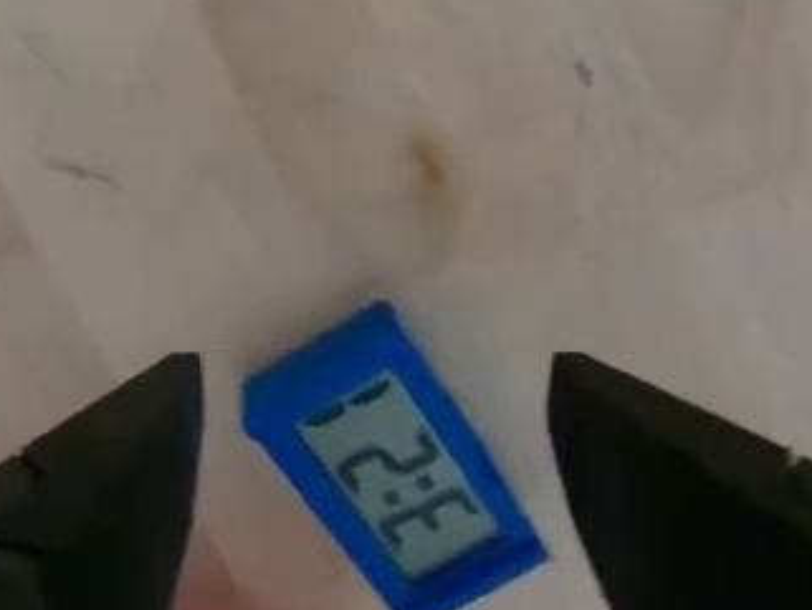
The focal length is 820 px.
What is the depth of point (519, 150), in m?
0.155
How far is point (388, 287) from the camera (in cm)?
16.2
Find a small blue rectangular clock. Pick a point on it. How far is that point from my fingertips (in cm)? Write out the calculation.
Where the fingertips would meet: at (373, 384), depth ~ 10.9 cm
Small blue rectangular clock: at (398, 469), depth ~ 15.9 cm
Ahead = object depth - fingertip depth = 15.9 - 10.9 = 5.0 cm
Right of the fingertips ~ 1.0 cm
Down from the fingertips ~ 2.5 cm
Distance = sqrt(ahead**2 + right**2 + down**2) = sqrt(5.0**2 + 1.0**2 + 2.5**2) = 5.7 cm
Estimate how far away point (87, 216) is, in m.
0.152
